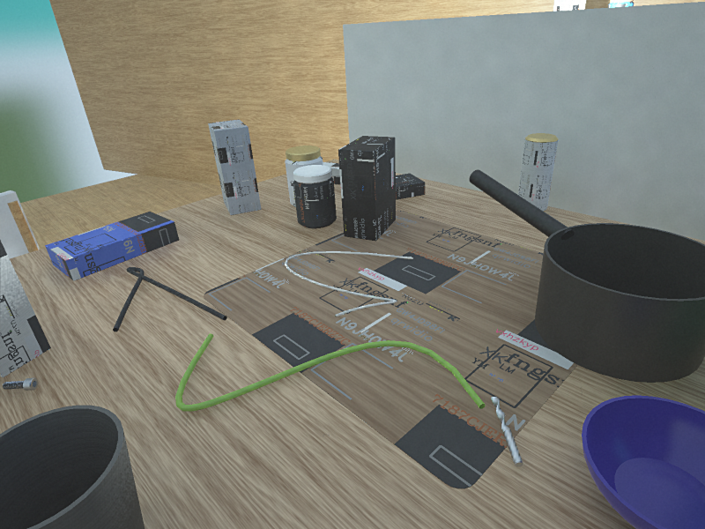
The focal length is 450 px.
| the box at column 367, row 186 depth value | 703 millimetres |
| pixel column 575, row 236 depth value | 534 millimetres |
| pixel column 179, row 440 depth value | 400 millimetres |
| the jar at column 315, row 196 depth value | 770 millimetres |
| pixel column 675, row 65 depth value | 688 millimetres |
